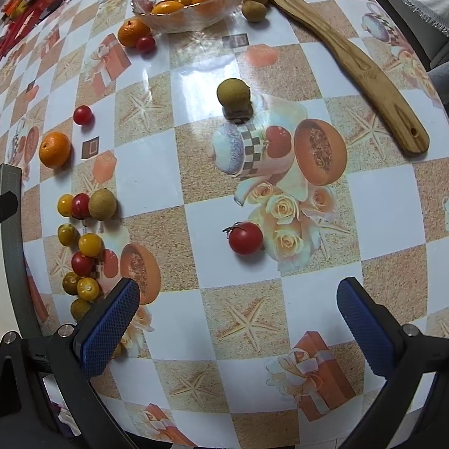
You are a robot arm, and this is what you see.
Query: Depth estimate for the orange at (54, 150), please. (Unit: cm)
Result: 17.6 centimeters.
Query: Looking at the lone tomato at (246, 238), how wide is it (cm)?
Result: 2.3 centimeters.
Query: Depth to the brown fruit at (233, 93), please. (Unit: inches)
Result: 6.1 inches.
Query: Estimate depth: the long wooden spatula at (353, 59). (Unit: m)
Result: 0.152 meters.
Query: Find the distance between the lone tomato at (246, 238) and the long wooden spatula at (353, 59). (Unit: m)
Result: 0.176 meters.
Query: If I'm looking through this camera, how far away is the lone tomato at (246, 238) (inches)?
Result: 6.0 inches.
